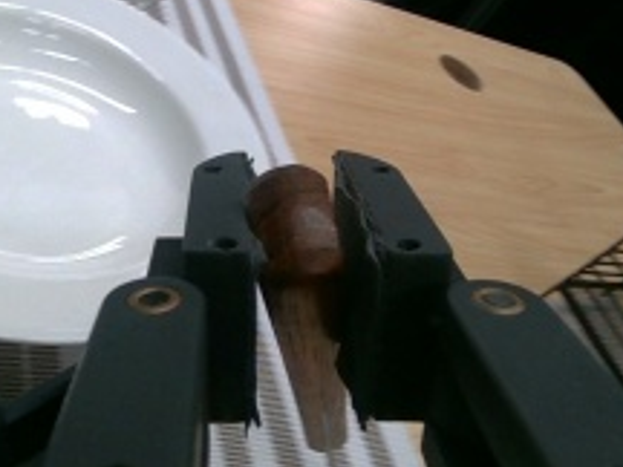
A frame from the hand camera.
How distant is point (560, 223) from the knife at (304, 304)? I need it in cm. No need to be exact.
approximately 45 cm

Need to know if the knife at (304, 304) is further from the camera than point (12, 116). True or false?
false

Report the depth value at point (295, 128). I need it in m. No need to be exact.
approximately 0.40 m

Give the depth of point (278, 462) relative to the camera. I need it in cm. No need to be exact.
approximately 25 cm

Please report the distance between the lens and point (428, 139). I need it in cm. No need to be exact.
approximately 48 cm

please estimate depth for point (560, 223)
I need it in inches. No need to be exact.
approximately 20 in

